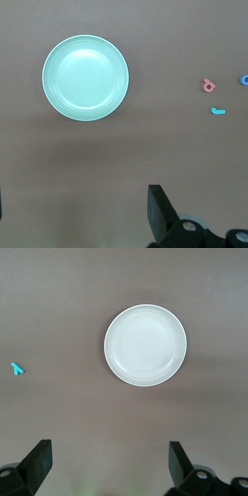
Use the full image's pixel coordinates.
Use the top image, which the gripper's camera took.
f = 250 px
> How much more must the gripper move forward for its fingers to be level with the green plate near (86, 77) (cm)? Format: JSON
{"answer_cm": 43.3}
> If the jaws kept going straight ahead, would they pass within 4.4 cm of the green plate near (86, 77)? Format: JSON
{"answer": false}
